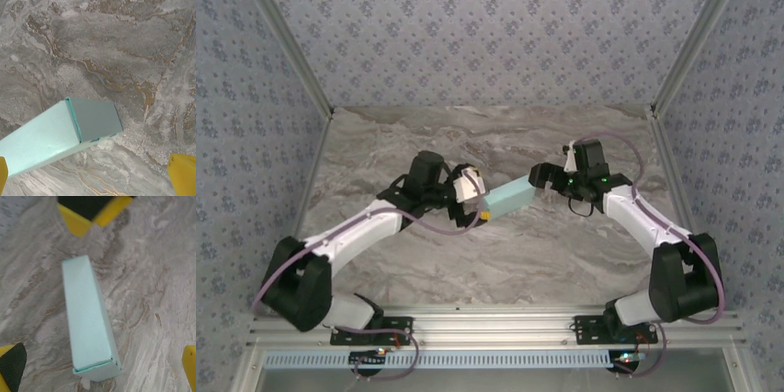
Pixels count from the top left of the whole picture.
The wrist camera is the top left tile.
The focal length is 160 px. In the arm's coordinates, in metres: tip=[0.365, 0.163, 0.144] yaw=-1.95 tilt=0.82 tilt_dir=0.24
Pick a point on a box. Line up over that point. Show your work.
Box: at (51, 134)
Going straight down, the gripper lands at: (142, 146)
Offset right in the image ≈ -0.051 m
Offset up in the image ≈ 0.016 m
Image right, in the arm's axes = (cos(yaw), sin(yaw)) = (cos(-1.95), sin(-1.95)) = (-0.370, -0.929)
Image up, in the arm's axes = (-sin(yaw), cos(yaw)) = (0.929, -0.370)
Move = offset right · image right + offset up · image up = -0.051 · (-0.370, -0.929) + 0.016 · (0.929, -0.370) = (0.034, 0.041) m
New position = tip + move = (0.365, 0.163) + (0.034, 0.041) = (0.399, 0.204) m
Distance to move = √(0.034² + 0.041²) = 0.053 m
Lined up before moving (within 0.02 m)? 0.053 ≥ 0.02, so no
